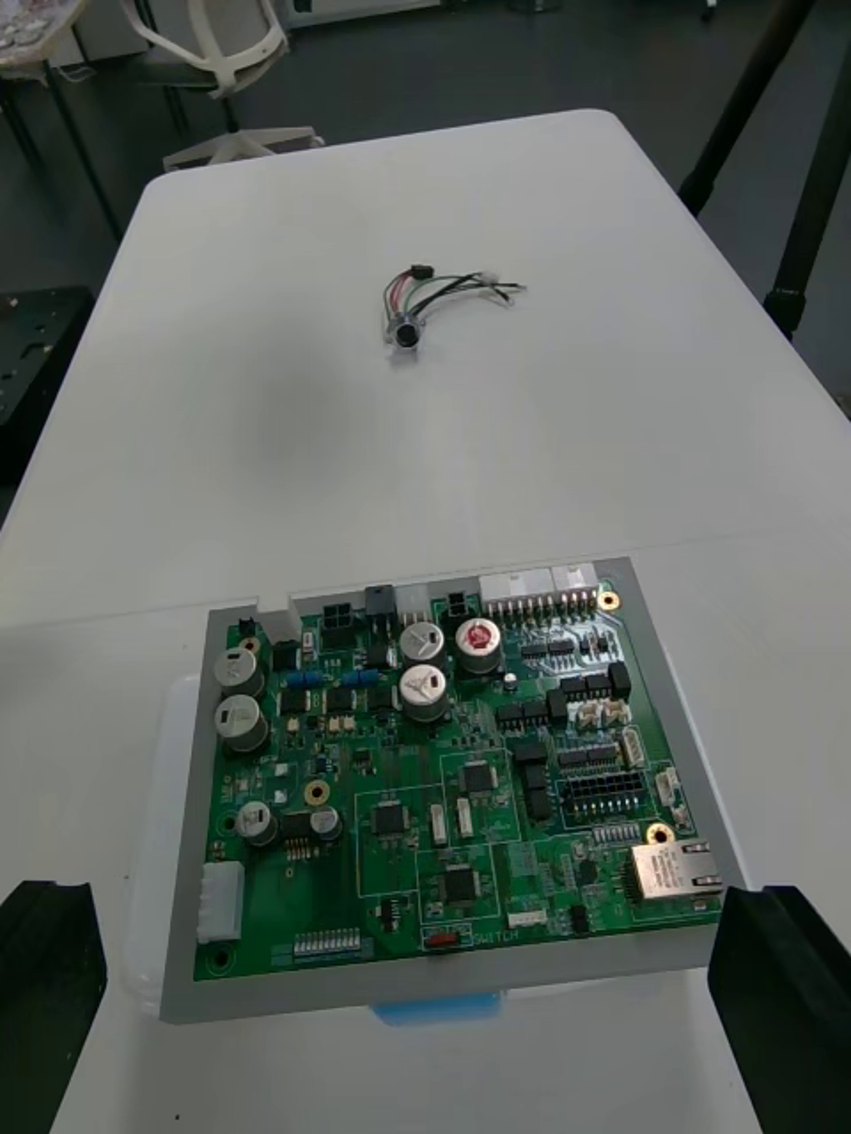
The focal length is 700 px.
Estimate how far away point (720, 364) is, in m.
0.62
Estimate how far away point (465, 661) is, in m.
0.28
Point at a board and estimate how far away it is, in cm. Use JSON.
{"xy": [559, 785], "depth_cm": 25.1}
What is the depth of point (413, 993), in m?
0.22
